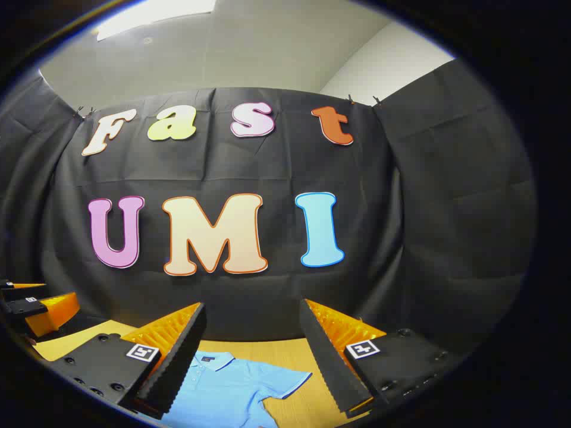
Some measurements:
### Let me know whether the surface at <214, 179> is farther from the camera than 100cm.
No.

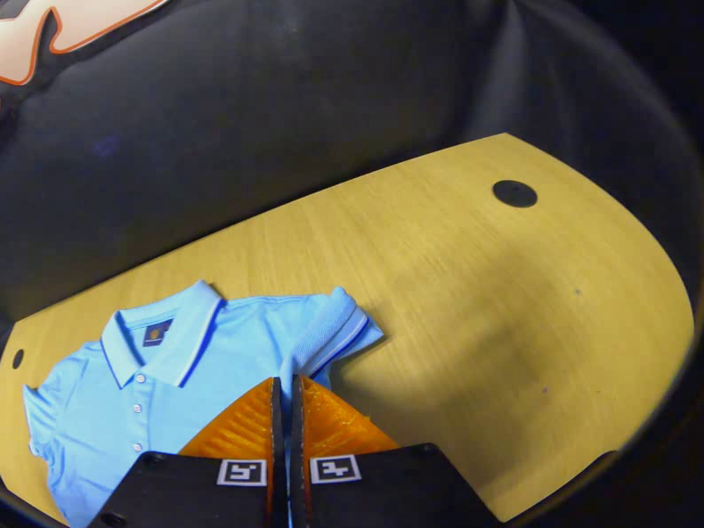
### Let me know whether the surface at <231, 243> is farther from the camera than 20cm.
Yes.

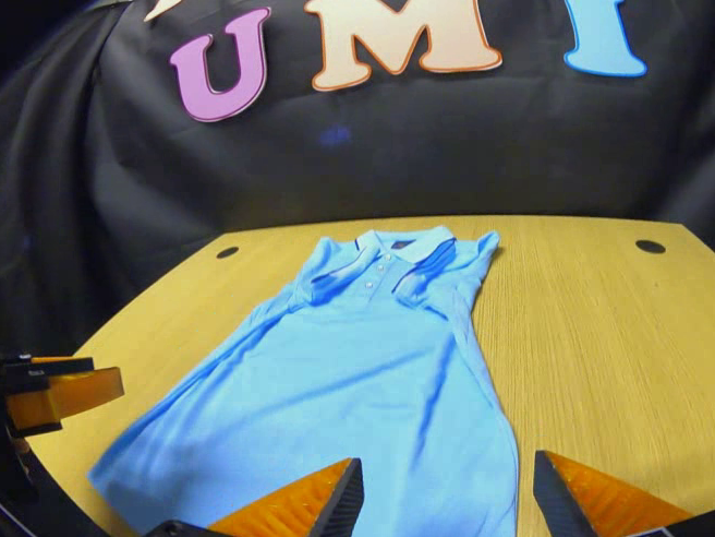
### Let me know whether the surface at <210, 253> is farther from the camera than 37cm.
Yes.

